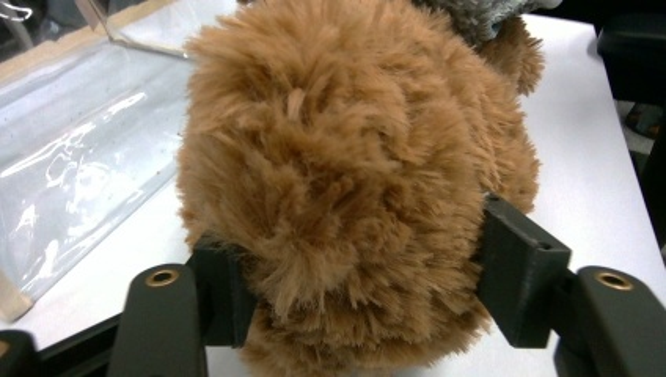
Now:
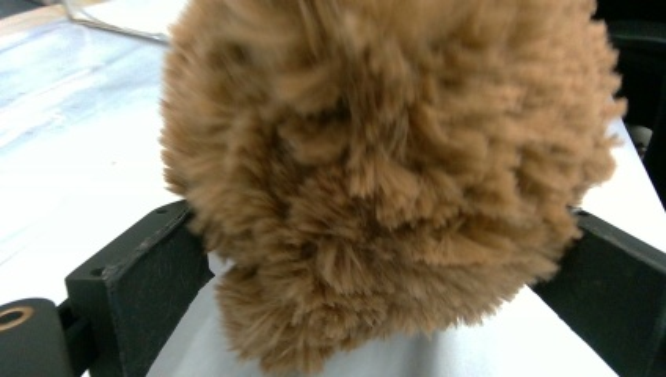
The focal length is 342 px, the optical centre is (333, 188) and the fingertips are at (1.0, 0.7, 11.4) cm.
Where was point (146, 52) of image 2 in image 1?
[178, 69]
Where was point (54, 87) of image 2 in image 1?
[104, 106]
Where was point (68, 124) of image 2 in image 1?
[119, 140]
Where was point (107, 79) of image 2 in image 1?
[146, 97]
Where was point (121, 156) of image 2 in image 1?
[164, 166]
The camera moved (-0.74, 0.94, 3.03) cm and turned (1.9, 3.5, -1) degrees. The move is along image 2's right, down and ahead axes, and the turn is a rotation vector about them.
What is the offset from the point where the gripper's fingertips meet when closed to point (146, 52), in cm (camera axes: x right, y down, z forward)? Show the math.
Match in image 1: (178, 69)
Lens distortion: small
Without the rotation = (178, 69) rotated by (-1.9, -3.5, 1) degrees = (156, 75)
Parallax in y = 75 - 52 = 23 px
Pixels from centre = 75 - 188 = -113 px
Depth = (focal length * move down - pixels from centre * move ahead) / parallax = (342 * 0.94 - (-113) * 3.03) / 23 = (321.48 - (-342.39)) / 23 = 663.87 / 23 = 28.9 cm
Right of the camera ≈ -16.0 cm
Down from the camera ≈ -11.6 cm
Offset = (right, down, depth) - fingertips = (-16.0, -11.6, 28.9) - (1.0, 0.7, 11.4) = (-17.0, -12.3, 17.5) cm
Would closing now pinch that exact spot? no
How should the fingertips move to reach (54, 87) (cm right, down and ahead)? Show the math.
Match in image 1: (104, 106)
Lens distortion: small
Without the rotation = (104, 106) rotated by (-1.9, -3.5, 1) degrees = (76, 110)
Parallax in y = 110 - 87 = 23 px
Pixels from centre = 110 - 188 = -78 px
Depth = (focal length * move down - pixels from centre * move ahead) / parallax = (342 * 0.94 - (-78) * 3.03) / 23 = (321.48 - (-236.34)) / 23 = 557.82 / 23 = 24.3 cm
Right of the camera ≈ -20.1 cm
Down from the camera ≈ -7.3 cm
Offset = (right, down, depth) - fingertips = (-20.1, -7.3, 24.3) - (1.0, 0.7, 11.4) = (-21.1, -8.0, 12.9) cm
Would closing now pinch that exact spot? no
